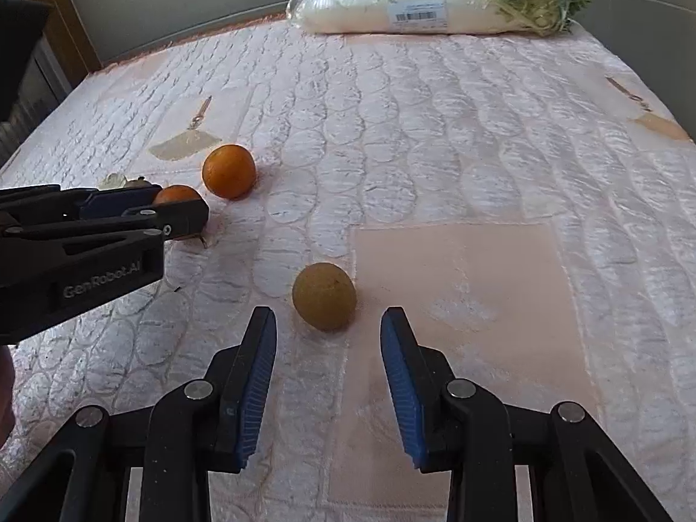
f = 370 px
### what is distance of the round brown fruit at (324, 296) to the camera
The round brown fruit at (324, 296) sits about 14.5cm away.

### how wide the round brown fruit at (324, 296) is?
Something like 3.0cm.

